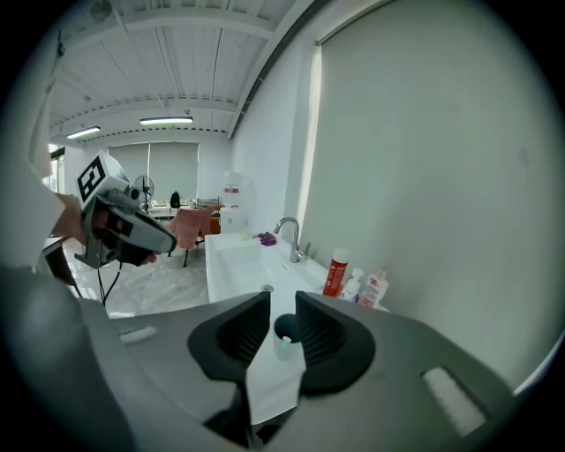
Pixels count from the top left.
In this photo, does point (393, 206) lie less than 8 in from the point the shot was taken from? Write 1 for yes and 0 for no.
0

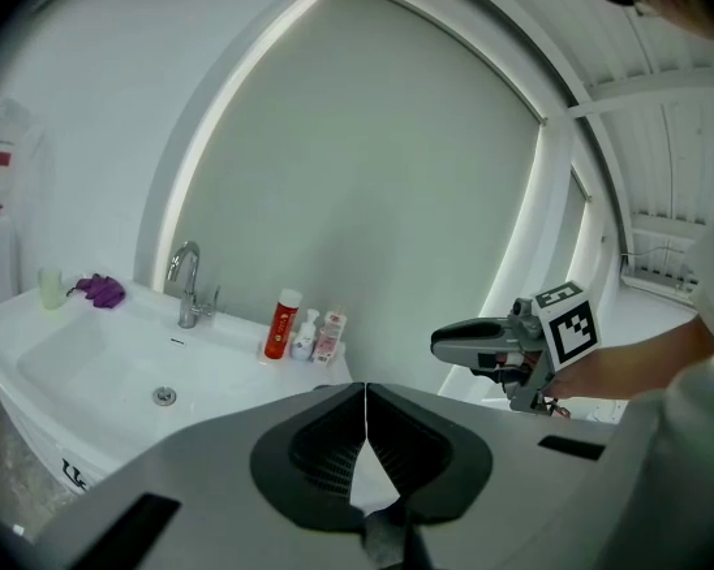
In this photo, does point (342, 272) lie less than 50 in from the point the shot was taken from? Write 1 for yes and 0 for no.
1

